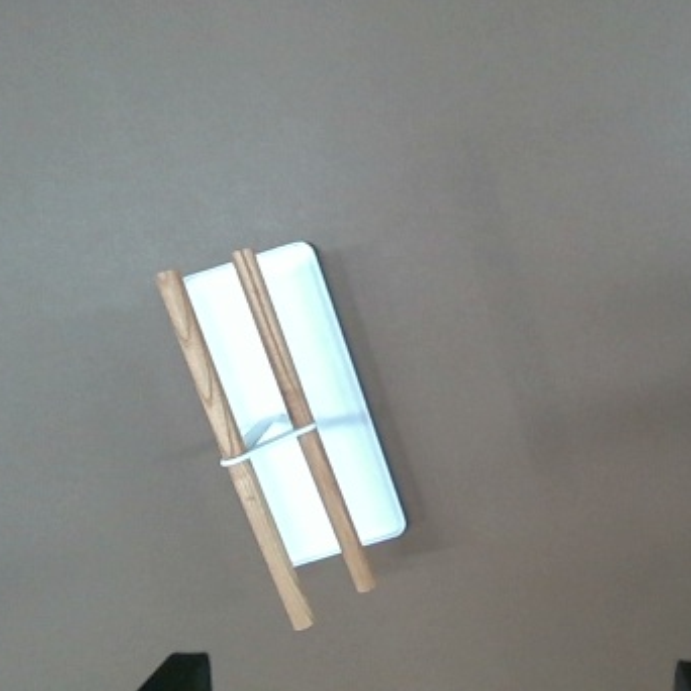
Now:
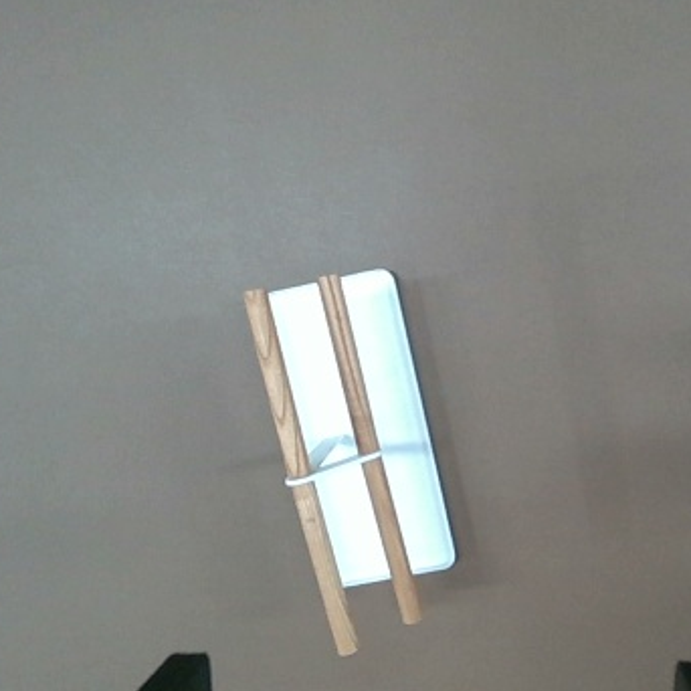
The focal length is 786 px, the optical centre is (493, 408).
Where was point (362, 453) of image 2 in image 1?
[297, 427]
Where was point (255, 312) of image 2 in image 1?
[169, 293]
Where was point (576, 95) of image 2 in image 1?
[478, 48]
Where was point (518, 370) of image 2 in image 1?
[448, 331]
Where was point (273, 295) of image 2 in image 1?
[190, 278]
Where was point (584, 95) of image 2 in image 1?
[486, 47]
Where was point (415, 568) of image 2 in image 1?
[364, 538]
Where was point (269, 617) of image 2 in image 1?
[226, 604]
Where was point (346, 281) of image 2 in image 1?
[263, 256]
